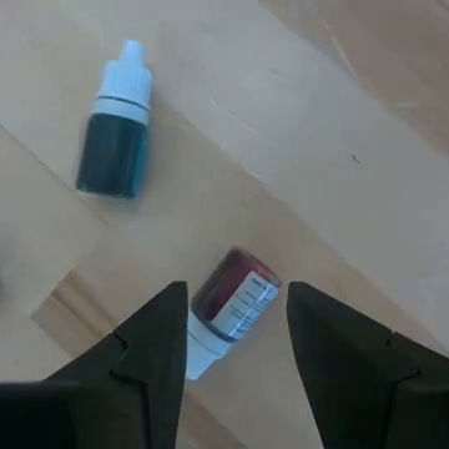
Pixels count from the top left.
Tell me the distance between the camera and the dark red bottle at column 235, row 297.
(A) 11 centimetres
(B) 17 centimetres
A
